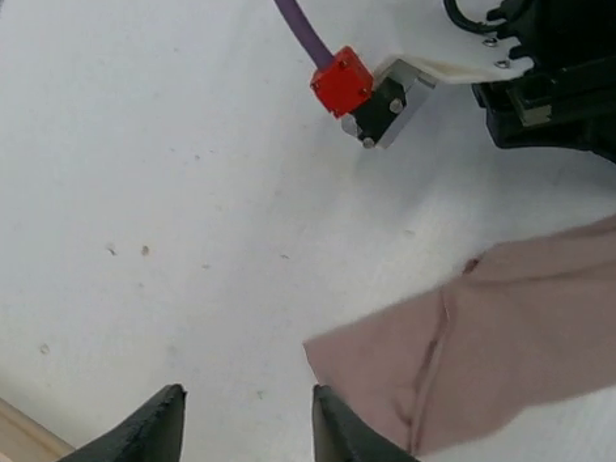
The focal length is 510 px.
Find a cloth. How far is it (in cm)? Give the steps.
Location: (573, 313)
Edges: (486, 252), (542, 403)
Size in the image = √((542 − 486)² + (403 − 252)²) = 161 px
Real size ≈ 8.6 cm
Depth = focal length × real size / size in the image = 510 × 8.6 / 161 = 27.2 cm
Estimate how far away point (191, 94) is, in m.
0.34
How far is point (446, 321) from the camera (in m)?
0.28
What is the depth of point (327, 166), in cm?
30.9
